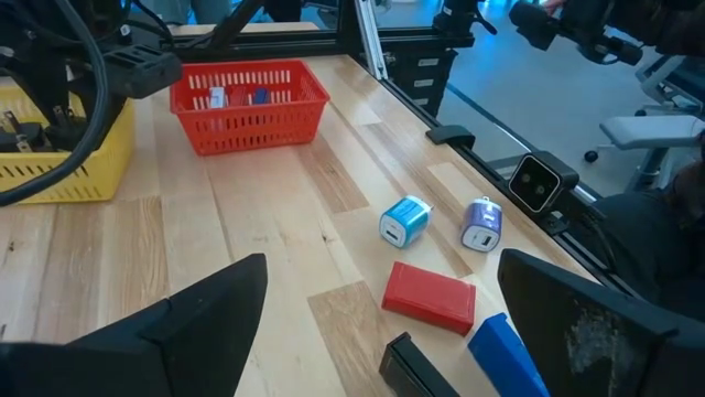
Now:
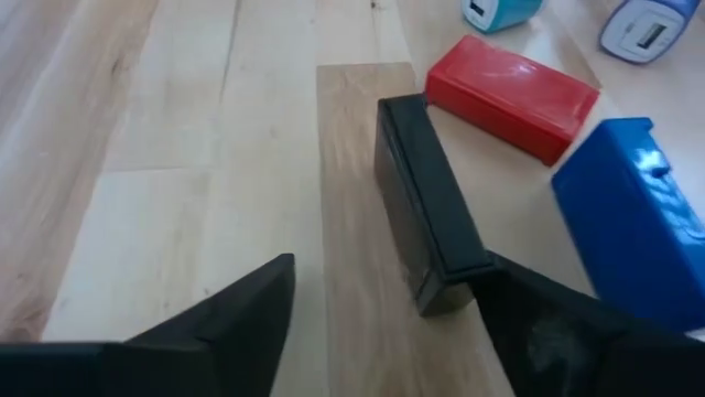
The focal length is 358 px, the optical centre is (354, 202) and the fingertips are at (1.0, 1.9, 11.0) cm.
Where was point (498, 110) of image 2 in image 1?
[430, 312]
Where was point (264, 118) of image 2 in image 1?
[288, 349]
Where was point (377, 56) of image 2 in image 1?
[341, 280]
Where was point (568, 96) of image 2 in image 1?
[462, 296]
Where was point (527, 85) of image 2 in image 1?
[439, 293]
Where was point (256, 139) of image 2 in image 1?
[289, 368]
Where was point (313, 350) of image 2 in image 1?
out of view
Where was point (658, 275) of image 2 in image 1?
out of view
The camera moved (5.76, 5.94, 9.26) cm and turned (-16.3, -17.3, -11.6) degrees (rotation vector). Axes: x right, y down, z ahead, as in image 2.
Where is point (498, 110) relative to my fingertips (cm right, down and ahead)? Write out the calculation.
Match in image 1: (430, 312)
Lens distortion: small
With the camera's turn undone = (430, 312) rotated by (16.3, 17.3, 11.6) degrees = (531, 238)
Disparity in y = 238 - 110 = 128 px
Pixels from centre = 238 - 202 = 36 px
Depth = (focal length * move down - pixels from centre * move ahead) / disparity = (358 * 5.94 - 36 * 9.26) / 128 = (2126.52 - 333.36) / 128 = 1793.16 / 128 = 14.0 cm
Right of the camera = (x - centre x) * depth / focal length = (498 - 354) * 14.0 / 358 = 5.6 cm
Down from the camera = (y - centre y) * depth / focal length = (110 - 202) * 14.0 / 358 = -3.6 cm
From the fingertips = (right, down, depth) - fingertips = (5.6, -3.6, 14.0) - (1.0, 1.9, 11.0) = (4.6, -5.5, 3.0) cm
Between the fingers? no
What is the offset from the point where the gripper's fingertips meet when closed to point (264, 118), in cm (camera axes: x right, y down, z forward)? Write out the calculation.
Match in image 1: (288, 349)
Lens distortion: small
With the camera's turn undone = (288, 349) rotated by (16.3, 17.3, 11.6) degrees = (382, 234)
Disparity in x = 382 - 264 = 118 px
Pixels from centre = 382 - 354 = 28 px
Depth = (focal length * move right - pixels from centre * move ahead) / disparity = (358 * 5.76 - 28 * 9.26) / 118 = (2062.08 - 259.28) / 118 = 1802.8 / 118 = 15.3 cm
Right of the camera = (x - centre x) * depth / focal length = (264 - 354) * 15.3 / 358 = -3.8 cm
Down from the camera = (y - centre y) * depth / focal length = (118 - 202) * 15.3 / 358 = -3.6 cm
From the fingertips = (right, down, depth) - fingertips = (-3.8, -3.6, 15.3) - (1.0, 1.9, 11.0) = (-4.8, -5.5, 4.3) cm
Between the fingers? no
